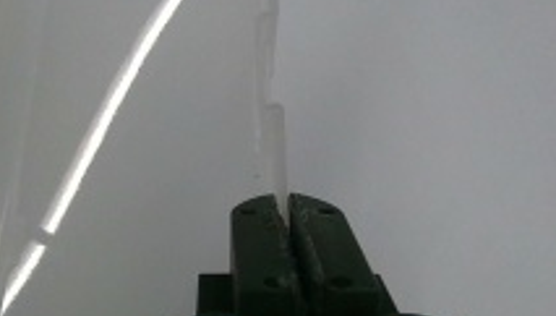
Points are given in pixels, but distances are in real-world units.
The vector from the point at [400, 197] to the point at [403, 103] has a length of 0.036 m.
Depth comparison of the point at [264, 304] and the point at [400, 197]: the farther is the point at [400, 197].
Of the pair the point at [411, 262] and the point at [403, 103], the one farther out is the point at [403, 103].
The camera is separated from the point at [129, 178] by 0.196 m.
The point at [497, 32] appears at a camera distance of 0.217 m.
